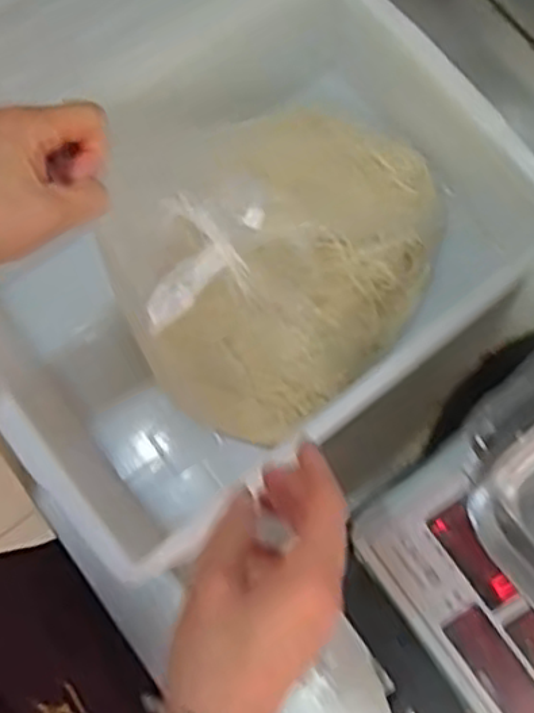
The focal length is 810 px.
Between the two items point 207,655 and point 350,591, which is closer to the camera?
point 207,655

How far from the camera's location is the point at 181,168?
2.064 ft

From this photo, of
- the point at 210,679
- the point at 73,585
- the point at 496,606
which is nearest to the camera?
the point at 210,679

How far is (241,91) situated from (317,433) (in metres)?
0.267

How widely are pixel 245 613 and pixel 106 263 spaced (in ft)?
1.264

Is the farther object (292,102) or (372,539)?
(292,102)

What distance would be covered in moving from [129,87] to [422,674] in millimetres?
467

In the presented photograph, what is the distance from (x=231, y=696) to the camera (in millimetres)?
381

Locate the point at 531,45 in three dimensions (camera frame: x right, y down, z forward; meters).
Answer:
(0.254, -0.298, 0.728)

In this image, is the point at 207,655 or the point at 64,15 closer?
the point at 207,655

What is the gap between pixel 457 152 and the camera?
610mm

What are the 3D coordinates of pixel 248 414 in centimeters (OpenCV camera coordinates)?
(-1.3, 4.4, 64.6)

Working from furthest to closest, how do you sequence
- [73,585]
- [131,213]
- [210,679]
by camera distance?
[73,585], [131,213], [210,679]

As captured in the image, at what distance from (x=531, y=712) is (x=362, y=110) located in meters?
0.432

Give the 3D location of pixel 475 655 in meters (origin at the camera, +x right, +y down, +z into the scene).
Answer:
(0.128, 0.180, 0.507)

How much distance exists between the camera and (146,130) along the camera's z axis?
1.995 ft

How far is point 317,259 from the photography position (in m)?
0.616

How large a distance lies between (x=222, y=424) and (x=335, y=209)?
0.195 metres

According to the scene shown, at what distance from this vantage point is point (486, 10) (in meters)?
0.723

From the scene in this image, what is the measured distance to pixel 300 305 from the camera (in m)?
0.600

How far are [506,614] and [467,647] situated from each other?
3.3 cm

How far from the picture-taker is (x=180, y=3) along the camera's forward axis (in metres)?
0.647

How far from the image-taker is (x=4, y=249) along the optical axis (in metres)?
0.427
